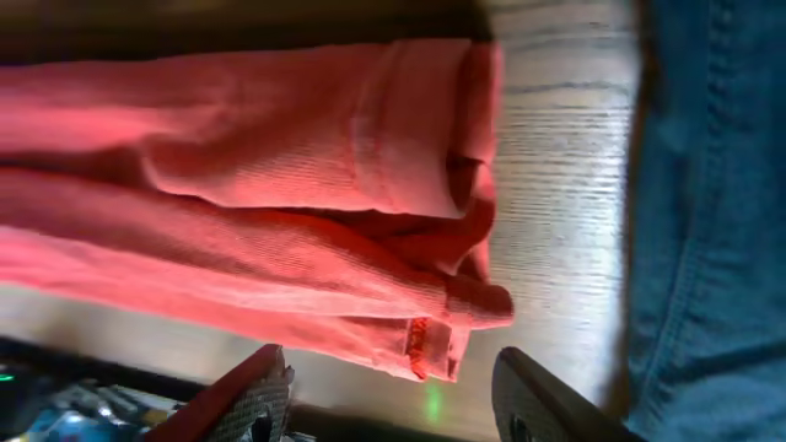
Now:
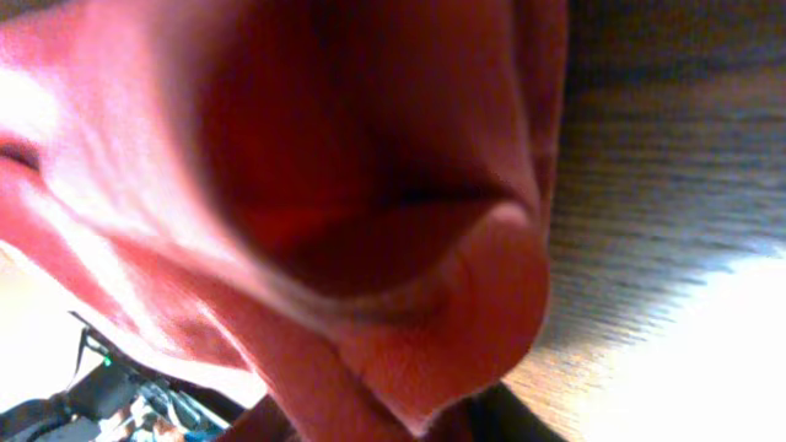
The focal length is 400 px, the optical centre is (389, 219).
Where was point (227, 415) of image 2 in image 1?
[179, 393]
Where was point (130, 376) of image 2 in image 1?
[39, 387]
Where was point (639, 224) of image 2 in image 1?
[521, 157]
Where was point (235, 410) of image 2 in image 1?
[180, 386]
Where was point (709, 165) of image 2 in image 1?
[547, 127]
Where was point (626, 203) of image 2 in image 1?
[515, 148]
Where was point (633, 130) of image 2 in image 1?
[516, 114]
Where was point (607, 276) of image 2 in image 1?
[507, 187]
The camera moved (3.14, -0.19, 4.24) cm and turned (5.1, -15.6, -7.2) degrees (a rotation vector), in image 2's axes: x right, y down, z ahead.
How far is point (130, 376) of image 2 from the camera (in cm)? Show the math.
In image 1: (39, 387)
Lens distortion: small
Corrected for the turn = (39, 387) rotated by (-5.1, 15.6, 7.2) degrees = (173, 363)
Disparity in x = 173 - 130 = 43 px
Pixels from centre = 173 - 389 = -216 px
Depth = (focal length * move right - pixels from centre * move ahead) / disparity = (400 * 3.14 - (-216) * 4.24) / 43 = (1256 - (-915.84)) / 43 = 2171.84 / 43 = 50.5 cm
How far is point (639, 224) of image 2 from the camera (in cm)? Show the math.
In image 1: (521, 157)
Lens distortion: small
Corrected for the turn = (521, 157) rotated by (-5.1, 15.6, 7.2) degrees = (661, 214)
Disparity in x = 661 - 639 = 22 px
Pixels from centre = 661 - 389 = 272 px
Depth = (focal length * move right - pixels from centre * move ahead) / disparity = (400 * 3.14 - 272 * 4.24) / 22 = (1256 - 1153.28) / 22 = 102.72 / 22 = 4.7 cm
